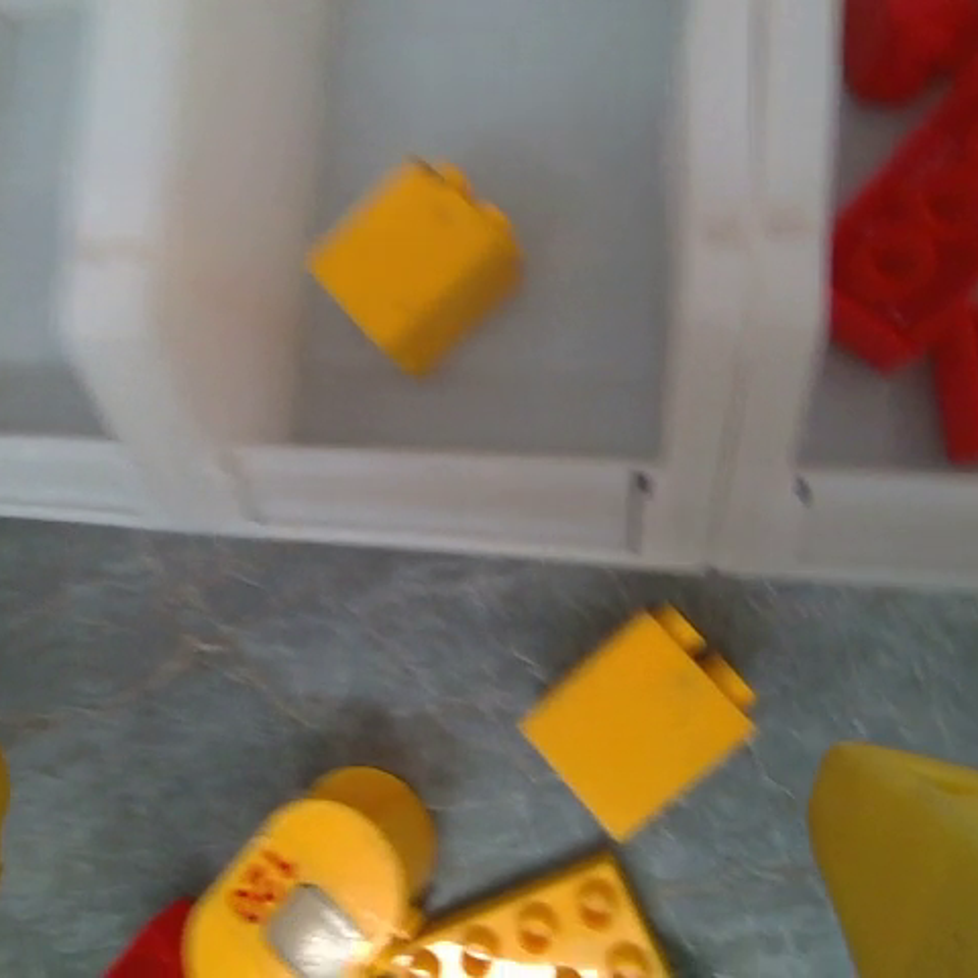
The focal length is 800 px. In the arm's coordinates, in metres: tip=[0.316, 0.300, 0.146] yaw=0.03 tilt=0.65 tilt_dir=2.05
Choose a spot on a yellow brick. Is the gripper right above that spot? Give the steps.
Yellow brick: pixel (422, 259)
Spot straight below the gripper: (557, 674)
Offset right in the image ≈ -0.024 m
Offset up in the image ≈ 0.099 m
Image right, in the arm's axes = (cos(yaw), sin(yaw)) = (cos(0.03), sin(0.03)) = (1.000, 0.030)
Image up, in the arm's axes = (-sin(yaw), cos(yaw)) = (-0.030, 1.000)
Move = offset right × image right + offset up × image up = -0.024 × (1.000, 0.030) + 0.099 × (-0.030, 1.000) = (-0.027, 0.098) m
Goal = tip + move = (0.316, 0.300) + (-0.027, 0.098) = (0.289, 0.398) m
Distance to move = √((-0.027)² + 0.098²) = 0.102 m
Lined up (within 0.02 m)? 0.102 ≥ 0.02, so no
